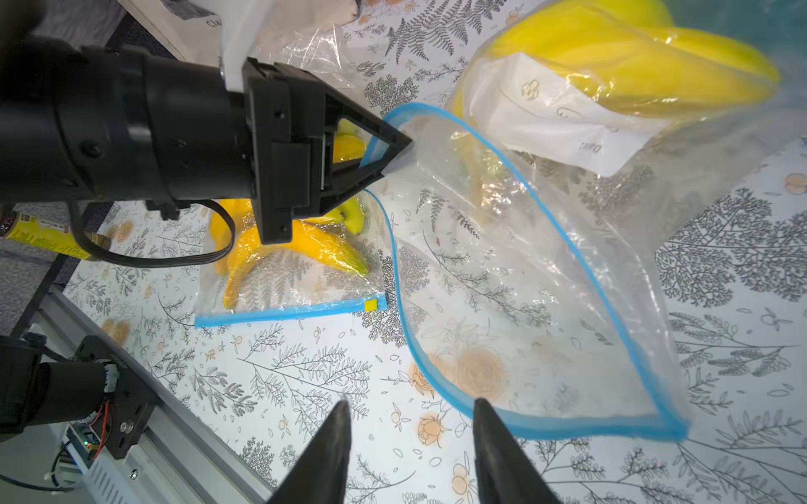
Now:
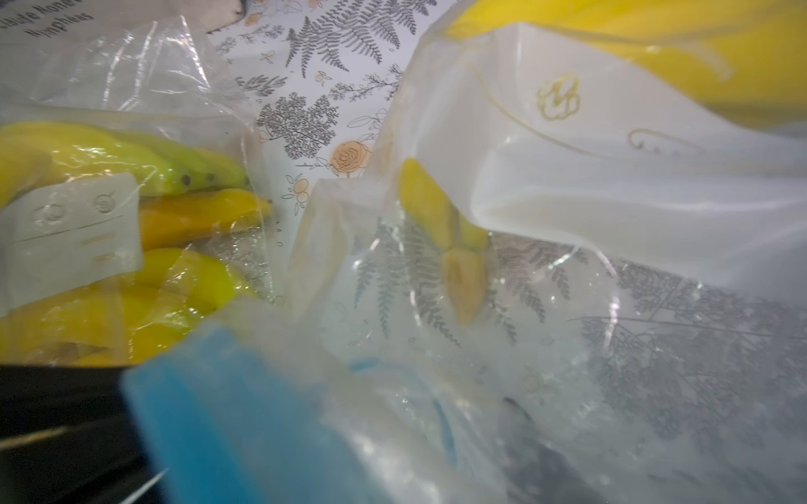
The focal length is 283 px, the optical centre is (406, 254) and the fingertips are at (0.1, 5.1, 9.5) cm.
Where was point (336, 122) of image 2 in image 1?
[417, 96]
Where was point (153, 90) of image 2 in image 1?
[311, 70]
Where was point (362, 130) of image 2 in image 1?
[433, 102]
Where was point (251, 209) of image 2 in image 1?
[359, 148]
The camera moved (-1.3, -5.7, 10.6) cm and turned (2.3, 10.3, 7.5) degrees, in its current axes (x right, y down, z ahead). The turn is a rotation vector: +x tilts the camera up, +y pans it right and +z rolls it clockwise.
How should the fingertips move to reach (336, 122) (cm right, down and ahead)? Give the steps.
Same point in image 1: (417, 96)
Lens distortion: small, but non-square pixels can throw off triangulation
Depth ≈ 23.5 cm
Right of the camera ≈ -5.8 cm
Down from the camera ≈ -10.3 cm
From the fingertips = (right, down, depth) − fingertips = (-5.8, -10.3, 23.5) − (0.1, 5.1, 9.5) = (-5.9, -15.4, 14.0) cm
If I closed now, would that point be between the fingertips? no
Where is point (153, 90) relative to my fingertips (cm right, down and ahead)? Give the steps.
Same point in image 1: (311, 70)
Lens distortion: small
Without the rotation = (311, 70) rotated by (-2.3, -10.3, -7.5) degrees = (229, 88)
Parallax in x = 229 − 153 = 76 px
Pixels from centre = 229 − 406 = -177 px
Depth = (focal length × move right − pixels from centre × move ahead) / parallax = (283 × (-1.3) − (-177) × 10.6) / 76 = (-367.9 − (-1876.2)) / 76 = 1508.3 / 76 = 19.8 cm
Right of the camera ≈ -17.8 cm
Down from the camera ≈ -10.6 cm
From the fingertips = (right, down, depth) − fingertips = (-17.8, -10.6, 19.8) − (0.1, 5.1, 9.5) = (-17.9, -15.7, 10.3) cm
If I closed now, would that point be between the fingertips? no
